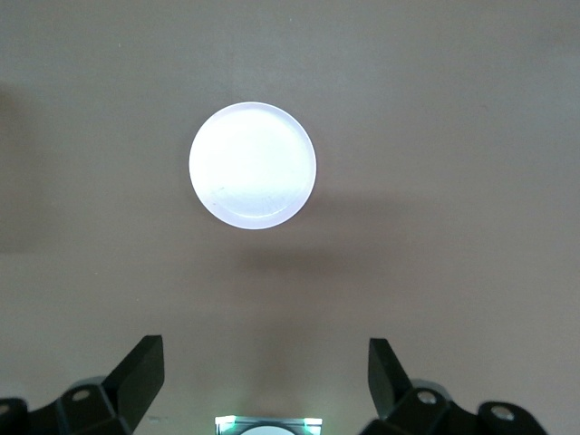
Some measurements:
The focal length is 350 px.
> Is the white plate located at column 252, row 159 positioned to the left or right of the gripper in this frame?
left
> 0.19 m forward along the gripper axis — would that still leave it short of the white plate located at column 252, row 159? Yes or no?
yes
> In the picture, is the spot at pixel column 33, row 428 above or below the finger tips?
below
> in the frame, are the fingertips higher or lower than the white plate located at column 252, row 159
lower
